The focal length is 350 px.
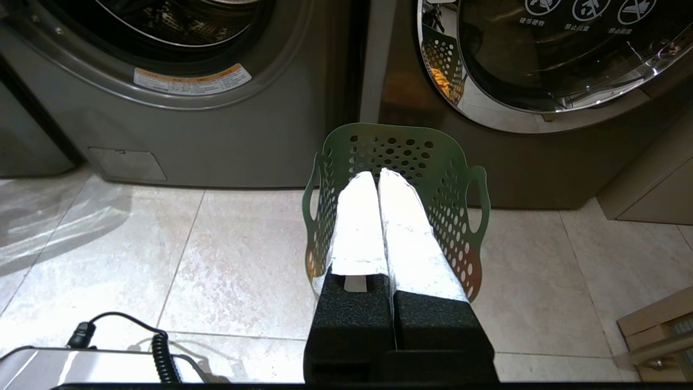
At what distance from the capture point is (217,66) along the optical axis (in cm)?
74.4

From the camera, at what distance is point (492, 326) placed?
0.81 m

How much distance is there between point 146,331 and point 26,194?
569 mm

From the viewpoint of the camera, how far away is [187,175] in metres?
0.95

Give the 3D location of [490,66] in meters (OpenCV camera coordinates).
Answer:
(0.274, -0.245, 0.676)

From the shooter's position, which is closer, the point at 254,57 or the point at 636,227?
the point at 254,57

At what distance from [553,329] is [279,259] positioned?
67.2 cm

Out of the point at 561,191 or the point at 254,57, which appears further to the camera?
the point at 561,191

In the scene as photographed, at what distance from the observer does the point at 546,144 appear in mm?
796

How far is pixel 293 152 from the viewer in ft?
2.94

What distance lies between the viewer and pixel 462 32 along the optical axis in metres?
0.62

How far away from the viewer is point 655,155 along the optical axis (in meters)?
0.83

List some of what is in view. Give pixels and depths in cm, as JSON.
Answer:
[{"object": "basket", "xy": [433, 157], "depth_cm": 78.4}]

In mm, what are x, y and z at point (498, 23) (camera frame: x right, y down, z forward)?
(260, -296, 608)

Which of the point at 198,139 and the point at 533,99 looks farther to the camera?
the point at 198,139

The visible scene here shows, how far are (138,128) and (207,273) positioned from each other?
378 mm

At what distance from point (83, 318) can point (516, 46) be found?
105.9 centimetres

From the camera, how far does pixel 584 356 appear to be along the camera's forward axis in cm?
77.4
